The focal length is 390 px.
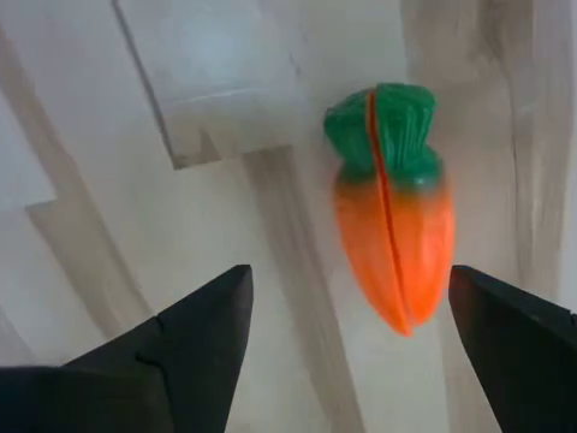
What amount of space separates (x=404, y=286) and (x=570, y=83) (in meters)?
0.097

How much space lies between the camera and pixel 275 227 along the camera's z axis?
15.6cm

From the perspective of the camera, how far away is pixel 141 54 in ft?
0.427

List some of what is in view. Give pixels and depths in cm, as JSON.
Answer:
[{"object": "orange carrot", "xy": [393, 223], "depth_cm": 12.0}]

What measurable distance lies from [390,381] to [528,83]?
14.9 centimetres

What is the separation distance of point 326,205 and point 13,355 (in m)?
0.153

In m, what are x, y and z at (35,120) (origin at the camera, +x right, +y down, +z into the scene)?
(-0.085, -0.032, 0.139)

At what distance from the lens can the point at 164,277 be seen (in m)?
0.166

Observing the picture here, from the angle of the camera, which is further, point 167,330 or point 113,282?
point 113,282

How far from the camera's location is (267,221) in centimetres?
15.5

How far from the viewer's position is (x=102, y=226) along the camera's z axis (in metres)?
0.156

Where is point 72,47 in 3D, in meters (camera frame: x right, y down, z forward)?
(-0.068, -0.054, 0.130)

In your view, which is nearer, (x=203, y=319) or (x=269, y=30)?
(x=203, y=319)

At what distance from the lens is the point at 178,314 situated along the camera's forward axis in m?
0.075

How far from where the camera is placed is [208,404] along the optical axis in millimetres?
75

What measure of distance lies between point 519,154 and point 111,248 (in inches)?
6.46

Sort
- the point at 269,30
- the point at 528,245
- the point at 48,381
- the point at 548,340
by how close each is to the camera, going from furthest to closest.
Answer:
1. the point at 528,245
2. the point at 269,30
3. the point at 548,340
4. the point at 48,381

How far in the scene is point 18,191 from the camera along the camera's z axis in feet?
0.493
